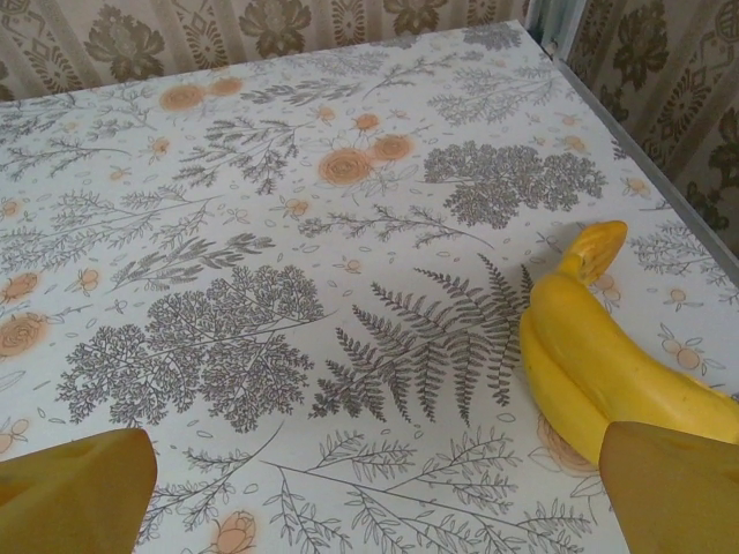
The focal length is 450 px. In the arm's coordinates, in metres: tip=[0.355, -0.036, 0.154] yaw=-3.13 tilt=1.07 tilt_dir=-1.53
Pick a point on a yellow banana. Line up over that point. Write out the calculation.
Yellow banana: pixel (602, 358)
Spot straight below the gripper: (391, 534)
Offset right in the picture ≈ 0.092 m
Offset up in the picture ≈ 0.056 m
Picture right, in the arm's axes = (cos(yaw), sin(yaw)) = (cos(-3.13), sin(-3.13)) = (-1.000, -0.012)
Picture up, in the arm's axes = (-sin(yaw), cos(yaw)) = (0.012, -1.000)
Move = offset right * picture right + offset up * picture up = 0.092 * (-1.000, -0.012) + 0.056 * (0.012, -1.000) = (-0.091, -0.057) m
Goal = tip + move = (0.355, -0.036) + (-0.091, -0.057) = (0.264, -0.093) m
Distance to move = sqrt((-0.091)^2 + (-0.057)^2) = 0.107 m
Lined up already (within 0.02 m)? 0.107 >= 0.02, so no
